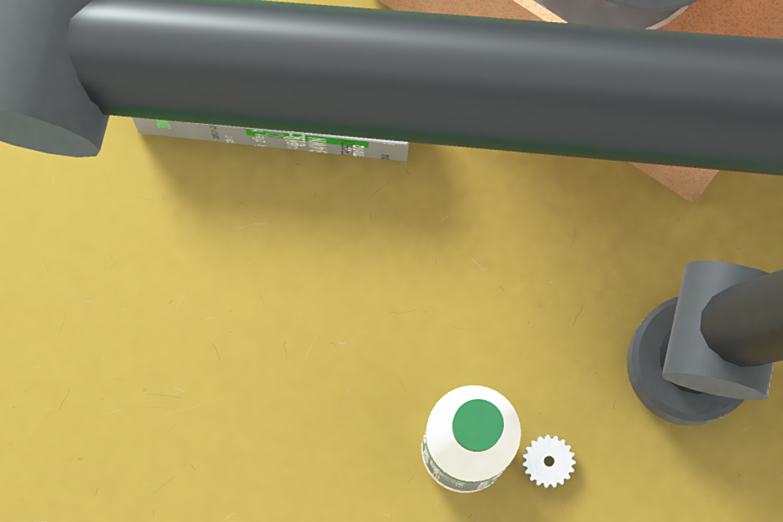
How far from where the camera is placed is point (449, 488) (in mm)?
1393

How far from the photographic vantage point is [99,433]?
1.402 m

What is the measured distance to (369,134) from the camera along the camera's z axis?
2.569 feet

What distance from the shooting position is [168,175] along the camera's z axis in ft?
4.702

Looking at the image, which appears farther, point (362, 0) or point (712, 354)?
point (362, 0)

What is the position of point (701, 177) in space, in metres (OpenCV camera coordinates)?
(0.197, -0.053, 1.370)

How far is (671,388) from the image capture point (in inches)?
54.23

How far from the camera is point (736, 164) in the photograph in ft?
2.456

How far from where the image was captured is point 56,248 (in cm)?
142.3

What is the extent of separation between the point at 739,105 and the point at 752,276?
0.523 metres

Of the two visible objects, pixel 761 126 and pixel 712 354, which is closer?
pixel 761 126

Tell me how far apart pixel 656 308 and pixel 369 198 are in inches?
8.03

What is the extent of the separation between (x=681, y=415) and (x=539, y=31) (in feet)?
2.149

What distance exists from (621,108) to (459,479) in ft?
1.953

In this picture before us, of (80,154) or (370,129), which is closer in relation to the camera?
(370,129)

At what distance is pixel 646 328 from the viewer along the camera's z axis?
4.541 ft

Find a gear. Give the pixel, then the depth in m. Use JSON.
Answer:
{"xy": [552, 452], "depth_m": 1.396}

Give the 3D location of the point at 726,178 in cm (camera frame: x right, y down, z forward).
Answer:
(22.4, -5.5, 143.9)
